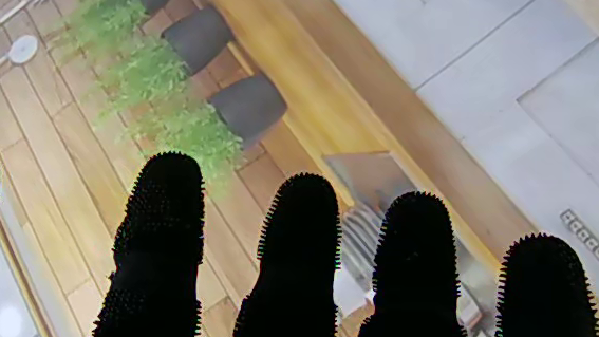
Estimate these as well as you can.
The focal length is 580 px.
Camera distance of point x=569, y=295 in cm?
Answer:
11.7
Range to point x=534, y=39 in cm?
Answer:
42.1
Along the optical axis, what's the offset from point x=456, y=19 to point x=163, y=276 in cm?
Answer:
-32.1
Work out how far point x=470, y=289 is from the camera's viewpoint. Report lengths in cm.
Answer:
39.5
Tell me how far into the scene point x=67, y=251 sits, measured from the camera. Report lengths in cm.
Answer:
44.9
